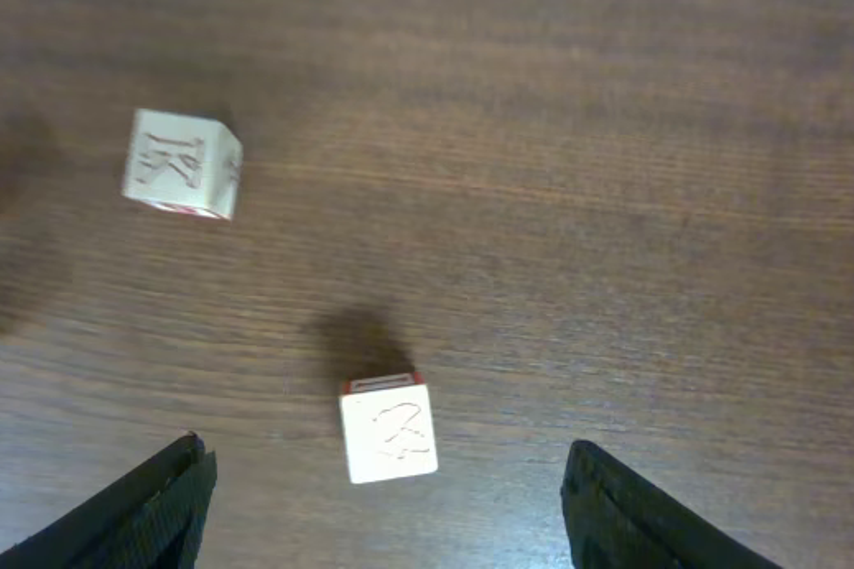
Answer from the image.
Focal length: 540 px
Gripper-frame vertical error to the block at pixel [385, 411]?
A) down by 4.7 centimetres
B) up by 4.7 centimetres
A
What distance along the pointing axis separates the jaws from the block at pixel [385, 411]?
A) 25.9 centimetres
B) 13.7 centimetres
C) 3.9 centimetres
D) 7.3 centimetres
D
